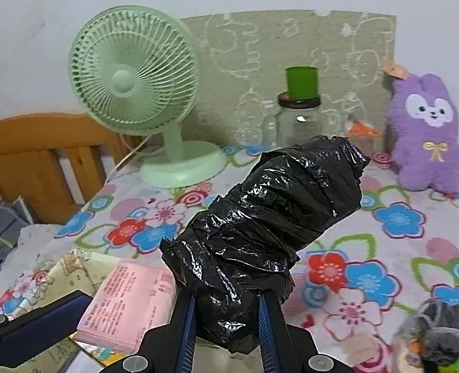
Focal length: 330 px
Operator: Looking at this photo, what's the depth of the purple plush rabbit near <430, 136>?
Robot: about 461 mm
Operator: From this vantage point, how far off is point <370, 190>?
Robot: about 500 mm
Operator: Estimate the distance between the camera and point <118, 318>.
Robot: about 132 mm
